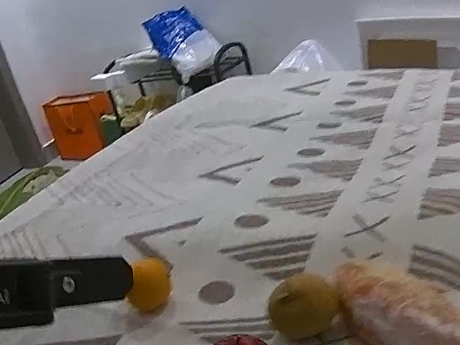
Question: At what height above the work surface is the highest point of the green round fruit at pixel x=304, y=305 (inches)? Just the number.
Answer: 0.9

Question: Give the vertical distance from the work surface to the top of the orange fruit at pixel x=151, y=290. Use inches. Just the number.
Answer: 0.8

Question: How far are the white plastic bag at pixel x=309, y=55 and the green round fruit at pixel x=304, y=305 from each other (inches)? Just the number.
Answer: 59.7

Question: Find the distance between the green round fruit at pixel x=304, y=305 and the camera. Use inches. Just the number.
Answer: 7.5

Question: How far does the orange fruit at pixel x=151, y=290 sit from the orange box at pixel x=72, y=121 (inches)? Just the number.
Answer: 94.1

